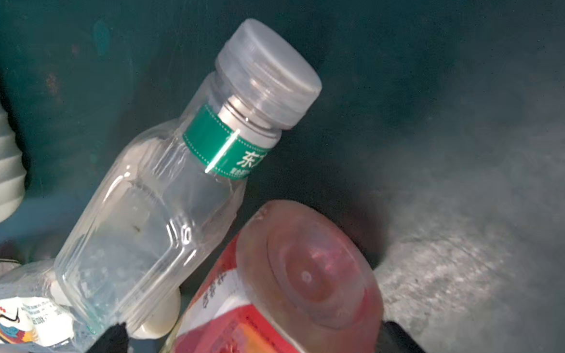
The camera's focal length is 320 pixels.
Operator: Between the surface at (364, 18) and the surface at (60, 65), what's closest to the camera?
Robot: The nearer to the camera, of the surface at (364, 18) and the surface at (60, 65), is the surface at (364, 18).
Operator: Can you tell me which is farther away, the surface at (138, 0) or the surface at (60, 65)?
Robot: Between the surface at (138, 0) and the surface at (60, 65), the object deeper in the scene is the surface at (60, 65).
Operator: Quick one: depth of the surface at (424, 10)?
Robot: In this image, the depth of the surface at (424, 10) is roughly 118 millimetres.
